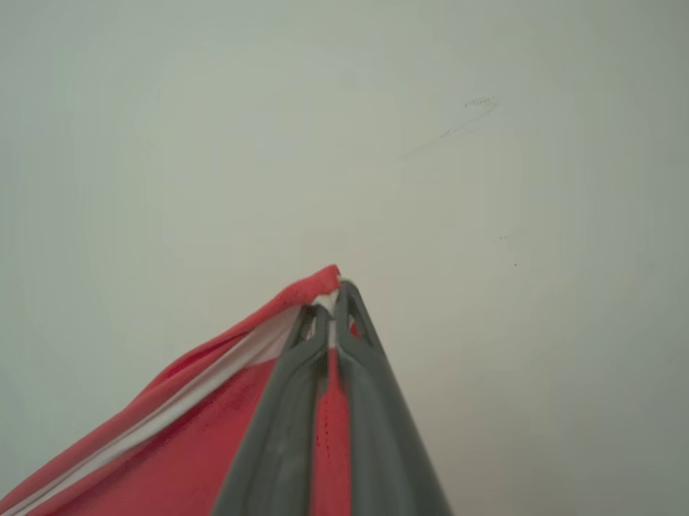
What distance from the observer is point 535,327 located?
32.4 cm

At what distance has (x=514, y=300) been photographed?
332mm

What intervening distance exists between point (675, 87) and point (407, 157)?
0.25 metres

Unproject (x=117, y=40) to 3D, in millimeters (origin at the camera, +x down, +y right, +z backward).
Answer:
(-268, -279, -423)

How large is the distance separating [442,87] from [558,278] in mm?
225

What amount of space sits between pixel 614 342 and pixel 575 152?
177 millimetres

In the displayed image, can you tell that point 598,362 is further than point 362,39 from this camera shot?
No

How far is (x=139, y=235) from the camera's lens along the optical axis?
414 mm

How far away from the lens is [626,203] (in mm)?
312

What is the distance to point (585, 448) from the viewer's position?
0.30 meters

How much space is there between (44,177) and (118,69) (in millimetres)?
163

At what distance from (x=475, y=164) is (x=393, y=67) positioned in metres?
0.14

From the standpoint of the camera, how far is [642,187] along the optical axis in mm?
309

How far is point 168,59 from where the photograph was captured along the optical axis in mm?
420

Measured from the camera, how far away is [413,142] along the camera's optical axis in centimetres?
37.0

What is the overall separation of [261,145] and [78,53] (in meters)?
0.27

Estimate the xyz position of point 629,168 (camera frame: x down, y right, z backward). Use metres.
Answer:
(-0.081, 0.258, -0.312)

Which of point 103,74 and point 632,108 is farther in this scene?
point 103,74

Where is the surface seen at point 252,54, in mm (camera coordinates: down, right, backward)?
(-239, -107, -410)

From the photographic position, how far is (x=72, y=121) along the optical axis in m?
0.42

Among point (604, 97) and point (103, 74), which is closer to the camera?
point (604, 97)
